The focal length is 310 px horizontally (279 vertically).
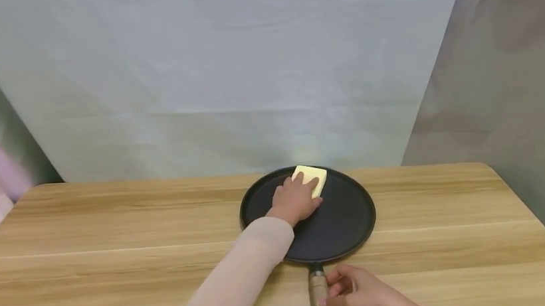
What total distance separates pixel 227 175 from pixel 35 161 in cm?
38.1

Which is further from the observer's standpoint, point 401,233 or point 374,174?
point 374,174

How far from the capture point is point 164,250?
1.772 feet

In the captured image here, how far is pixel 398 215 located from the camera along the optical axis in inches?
22.40

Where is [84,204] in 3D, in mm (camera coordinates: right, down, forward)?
(-354, 109, 625)

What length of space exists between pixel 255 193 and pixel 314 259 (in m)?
0.187

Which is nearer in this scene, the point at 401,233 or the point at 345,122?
the point at 401,233

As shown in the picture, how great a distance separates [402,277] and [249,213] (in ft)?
0.948

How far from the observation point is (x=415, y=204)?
592 mm

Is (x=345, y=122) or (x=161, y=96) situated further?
(x=345, y=122)

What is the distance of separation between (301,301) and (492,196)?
46.1 cm

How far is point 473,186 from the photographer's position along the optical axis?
0.626 metres

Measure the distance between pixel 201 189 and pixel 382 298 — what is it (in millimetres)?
403

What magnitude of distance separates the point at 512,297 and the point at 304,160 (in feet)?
1.444

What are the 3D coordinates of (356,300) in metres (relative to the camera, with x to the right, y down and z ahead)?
(0.103, 0.201, 0.371)

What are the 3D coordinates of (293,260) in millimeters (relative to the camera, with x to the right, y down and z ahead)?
(35, 197, 508)

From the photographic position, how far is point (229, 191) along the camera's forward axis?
0.634 metres

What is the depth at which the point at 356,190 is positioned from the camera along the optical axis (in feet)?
2.054

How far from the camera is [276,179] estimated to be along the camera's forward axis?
25.18 inches

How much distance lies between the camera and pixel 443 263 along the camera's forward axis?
1.604 ft

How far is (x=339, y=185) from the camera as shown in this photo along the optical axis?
0.637 metres
